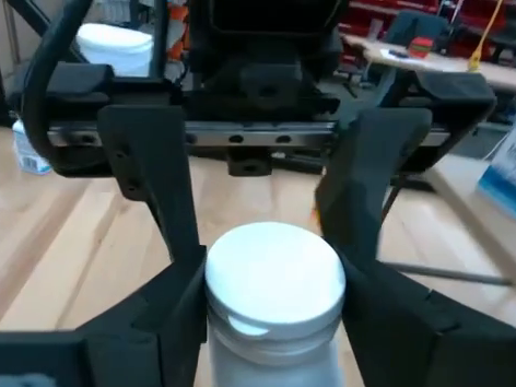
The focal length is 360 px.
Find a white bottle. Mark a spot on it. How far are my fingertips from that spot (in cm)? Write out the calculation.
Where the fingertips would meet: pixel (268, 260), depth ≈ 10.9 cm
White bottle: pixel (274, 273), depth ≈ 9.4 cm
Forward = object depth − fingertip depth = 9.4 − 10.9 = -1.5 cm
Right of the fingertips ≈ 0.0 cm
Down from the fingertips ≈ 0.1 cm
Straight-line distance = √(forward² + right² + down²) = √((-1.5)² + 0.0² + 0.1²) = 1.5 cm
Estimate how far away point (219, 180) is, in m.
0.496
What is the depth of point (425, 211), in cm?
52.1
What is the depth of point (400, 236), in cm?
45.7
